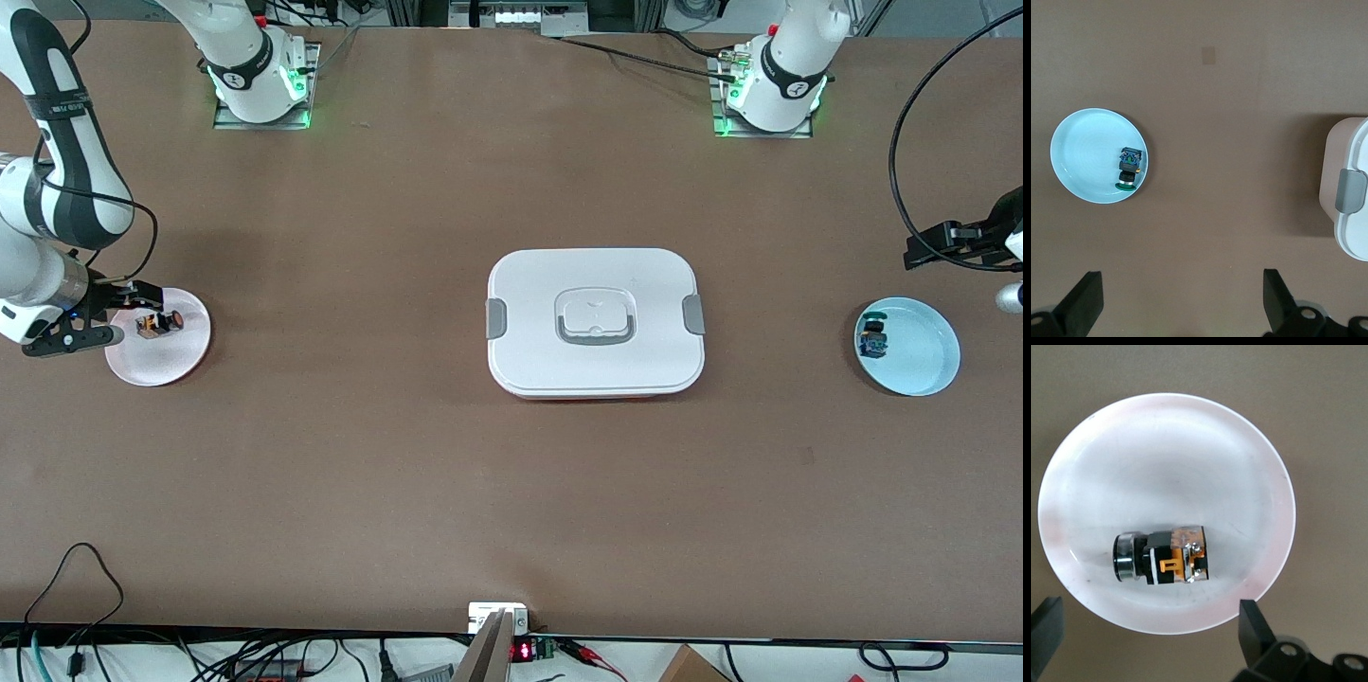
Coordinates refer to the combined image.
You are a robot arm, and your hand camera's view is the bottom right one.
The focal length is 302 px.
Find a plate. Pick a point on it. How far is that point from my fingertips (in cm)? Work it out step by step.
Where the fingertips would meet: pixel (1153, 606), depth ≈ 16.4 cm
Plate: pixel (1165, 457), depth ≈ 22.0 cm
Ahead = object depth − fingertip depth = 22.0 − 16.4 = 5.6 cm
Right of the fingertips ≈ 0.5 cm
Down from the fingertips ≈ -8.8 cm
Total distance = √(ahead² + right² + down²) = √(5.6² + 0.5² + (-8.8)²) = 10.4 cm
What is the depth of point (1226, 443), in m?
0.214
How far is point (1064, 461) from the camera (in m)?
0.210
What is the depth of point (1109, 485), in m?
0.226
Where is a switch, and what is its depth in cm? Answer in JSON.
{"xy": [1162, 558], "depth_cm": 20.5}
